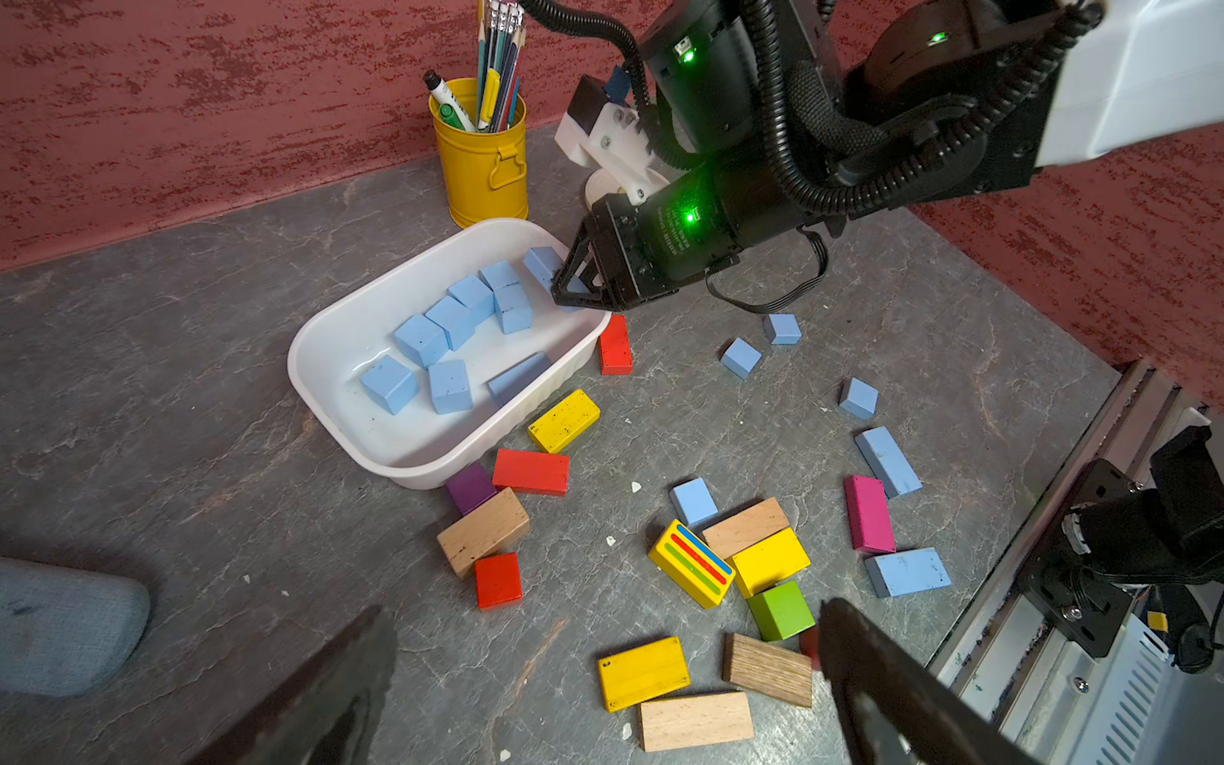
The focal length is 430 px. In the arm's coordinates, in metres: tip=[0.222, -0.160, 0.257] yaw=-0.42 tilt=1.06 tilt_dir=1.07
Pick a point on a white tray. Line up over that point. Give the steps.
White tray: at (414, 447)
Where the gripper would land: (560, 662)
Offset right in the picture ≈ -0.129 m
Offset up in the picture ≈ 0.143 m
Picture right, in the arm's axes = (cos(yaw), sin(yaw)) = (cos(-0.42), sin(-0.42)) = (0.913, -0.408)
Picture up, in the arm's axes = (-sin(yaw), cos(yaw)) = (0.408, 0.913)
Move = offset right * picture right + offset up * picture up = -0.129 * (0.913, -0.408) + 0.143 * (0.408, 0.913) = (-0.059, 0.183) m
New position = tip + move = (0.222, -0.160) + (-0.059, 0.183) = (0.163, 0.023) m
Length of the move = sqrt((-0.059)^2 + 0.183^2) = 0.192 m
Lined up before the move (within 0.02 m)? 0.192 >= 0.02, so no
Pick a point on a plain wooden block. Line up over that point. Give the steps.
Plain wooden block: at (695, 721)
Where the gripper would land: (560, 662)
Offset right in the picture ≈ 0.090 m
Offset up in the picture ≈ -0.032 m
Picture right, in the arm's axes = (cos(yaw), sin(yaw)) = (cos(-0.42), sin(-0.42)) = (0.913, -0.408)
Picture up, in the arm's axes = (-sin(yaw), cos(yaw)) = (0.408, 0.913)
Move = offset right * picture right + offset up * picture up = 0.090 * (0.913, -0.408) + (-0.032) * (0.408, 0.913) = (0.069, -0.066) m
New position = tip + move = (0.222, -0.160) + (0.069, -0.066) = (0.291, -0.226) m
Length of the move = sqrt(0.069^2 + (-0.066)^2) = 0.095 m
Lined up before the move (within 0.02 m)? 0.095 >= 0.02, so no
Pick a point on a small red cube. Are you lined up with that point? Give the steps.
Small red cube: at (499, 582)
Where the gripper would land: (560, 662)
Offset right in the picture ≈ -0.045 m
Offset up in the picture ≈ 0.042 m
Picture right, in the arm's axes = (cos(yaw), sin(yaw)) = (cos(-0.42), sin(-0.42)) = (0.913, -0.408)
Picture up, in the arm's axes = (-sin(yaw), cos(yaw)) = (0.408, 0.913)
Move = offset right * picture right + offset up * picture up = -0.045 * (0.913, -0.408) + 0.042 * (0.408, 0.913) = (-0.024, 0.057) m
New position = tip + move = (0.222, -0.160) + (-0.024, 0.057) = (0.198, -0.103) m
Length of the move = sqrt((-0.024)^2 + 0.057^2) = 0.062 m
Lined up (within 0.02 m)? 0.062 >= 0.02, so no
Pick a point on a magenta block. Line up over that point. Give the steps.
Magenta block: at (864, 489)
Where the gripper would land: (560, 662)
Offset right in the picture ≈ 0.262 m
Offset up in the picture ≈ 0.121 m
Picture right, in the arm's axes = (cos(yaw), sin(yaw)) = (cos(-0.42), sin(-0.42)) = (0.913, -0.408)
Picture up, in the arm's axes = (-sin(yaw), cos(yaw)) = (0.408, 0.913)
Move = offset right * picture right + offset up * picture up = 0.262 * (0.913, -0.408) + 0.121 * (0.408, 0.913) = (0.289, 0.004) m
New position = tip + move = (0.222, -0.160) + (0.289, 0.004) = (0.511, -0.156) m
Length of the move = sqrt(0.289^2 + 0.004^2) = 0.289 m
Lined up before the move (within 0.02 m)? 0.289 >= 0.02, so no
